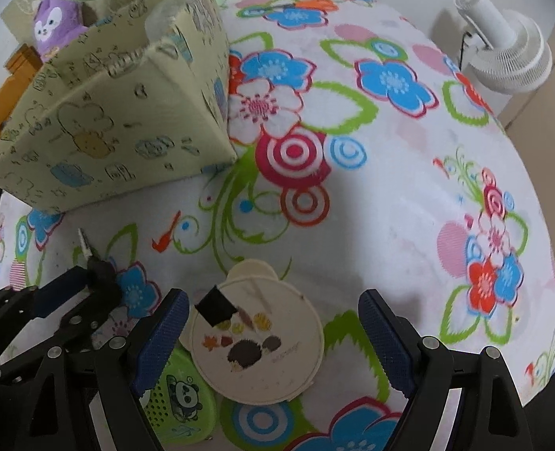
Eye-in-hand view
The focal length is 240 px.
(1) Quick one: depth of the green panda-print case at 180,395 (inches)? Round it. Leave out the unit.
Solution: 4
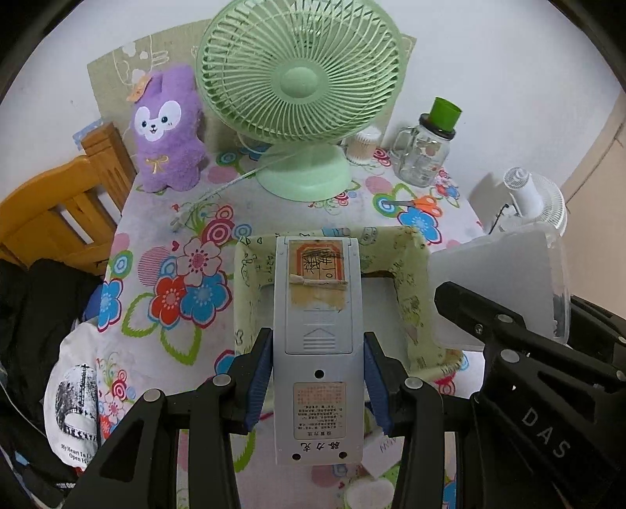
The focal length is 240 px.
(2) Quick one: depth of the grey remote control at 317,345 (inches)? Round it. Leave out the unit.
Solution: 4
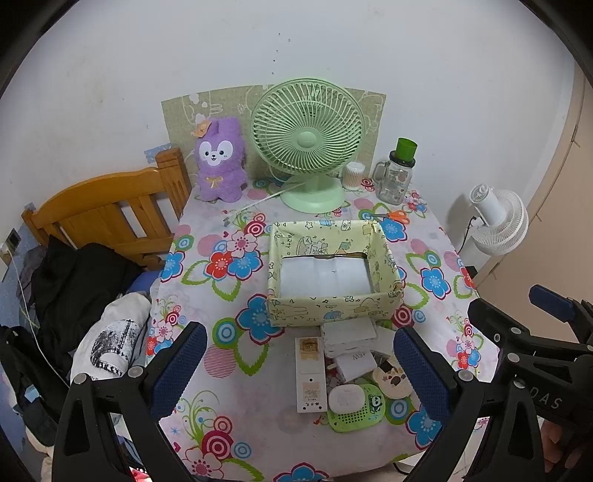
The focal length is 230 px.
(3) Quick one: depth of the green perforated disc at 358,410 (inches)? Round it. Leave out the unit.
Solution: 11
